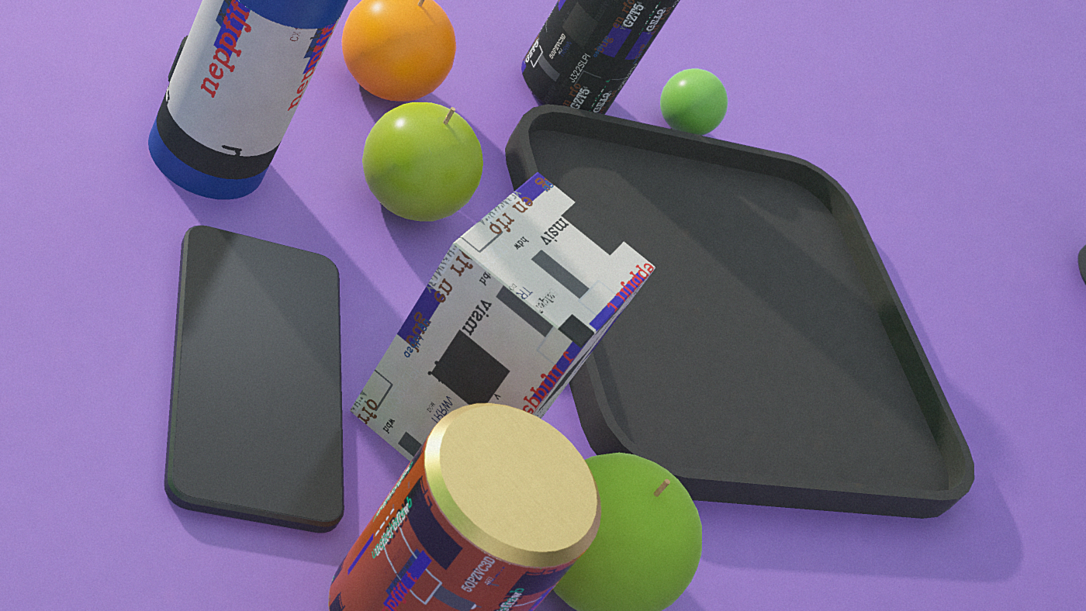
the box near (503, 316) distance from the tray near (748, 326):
280 mm
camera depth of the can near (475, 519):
563 mm
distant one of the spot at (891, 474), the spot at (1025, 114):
the spot at (1025, 114)
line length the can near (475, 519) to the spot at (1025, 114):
827 mm
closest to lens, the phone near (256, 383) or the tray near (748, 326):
the phone
